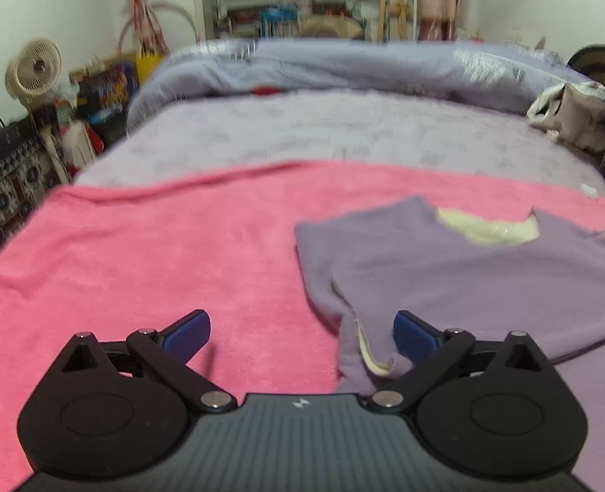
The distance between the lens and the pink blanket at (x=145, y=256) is 21.9cm.
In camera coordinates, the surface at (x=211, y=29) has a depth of 201.3cm.
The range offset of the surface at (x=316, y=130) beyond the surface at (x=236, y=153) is 8.5cm.
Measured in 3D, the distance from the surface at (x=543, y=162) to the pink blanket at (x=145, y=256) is 80.8cm.
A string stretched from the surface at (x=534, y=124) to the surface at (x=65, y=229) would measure 108.2cm.
